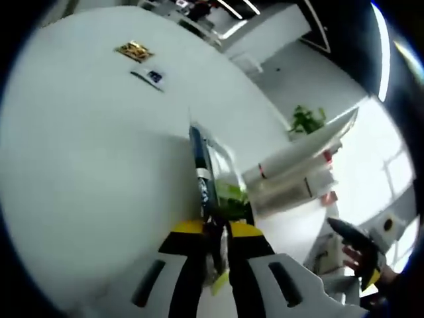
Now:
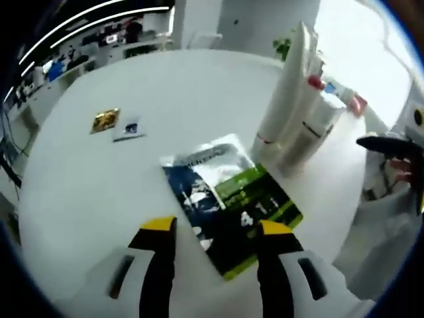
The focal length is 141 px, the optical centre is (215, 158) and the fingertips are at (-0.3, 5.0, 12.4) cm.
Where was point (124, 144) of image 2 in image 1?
[139, 84]
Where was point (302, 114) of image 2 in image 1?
[304, 172]
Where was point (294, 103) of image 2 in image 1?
[306, 159]
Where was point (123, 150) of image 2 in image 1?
[134, 87]
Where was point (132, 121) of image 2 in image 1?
[159, 72]
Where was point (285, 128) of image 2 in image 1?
[286, 173]
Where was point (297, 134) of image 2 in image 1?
[293, 185]
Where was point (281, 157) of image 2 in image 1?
[263, 196]
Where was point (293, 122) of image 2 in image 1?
[295, 173]
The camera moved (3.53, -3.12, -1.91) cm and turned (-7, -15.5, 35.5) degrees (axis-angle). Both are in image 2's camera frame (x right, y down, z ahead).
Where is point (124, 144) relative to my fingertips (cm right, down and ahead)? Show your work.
In image 1: (139, 84)
Lens distortion: noticeable, but triangulation still works here
Without the rotation = (139, 84) rotated by (7, 15.5, -35.5) degrees = (149, 117)
Disparity in y = 117 - 144 = -27 px
Pixels from centre = 117 - 158 = -41 px
Depth = (focal length * move down - pixels from centre * move ahead) / disparity = (141 * (-3.12) - (-41) * (-1.91)) / (-27) = (-439.92 - 78.31) / (-27) = -518.23 / (-27) = 19.2 cm
Right of the camera: about -14.5 cm
Down from the camera: about -2.2 cm
Offset = (right, down, depth) - fingertips = (-14.5, -2.2, 19.2) - (-0.3, 5.0, 12.4) = (-14.2, -7.2, 6.8) cm
Would the fingertips close on that exact spot? no
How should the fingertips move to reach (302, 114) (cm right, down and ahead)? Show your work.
In image 1: (304, 172)
Lens distortion: noticeable, but triangulation still works here
Without the rotation = (304, 172) rotated by (7, 15.5, -35.5) degrees = (353, 74)
Disparity in x = 353 - 302 = 51 px
Pixels from centre = 353 - 215 = 138 px
Depth = (focal length * move right - pixels from centre * move ahead) / disparity = (141 * 3.53 - 138 * (-1.91)) / 51 = (497.73 - (-263.58)) / 51 = 761.31 / 51 = 14.9 cm
Right of the camera: about 11.1 cm
Down from the camera: about -5.6 cm
Offset = (right, down, depth) - fingertips = (11.1, -5.6, 14.9) - (-0.3, 5.0, 12.4) = (11.4, -10.6, 2.5) cm
Would the fingertips close on that exact spot? no
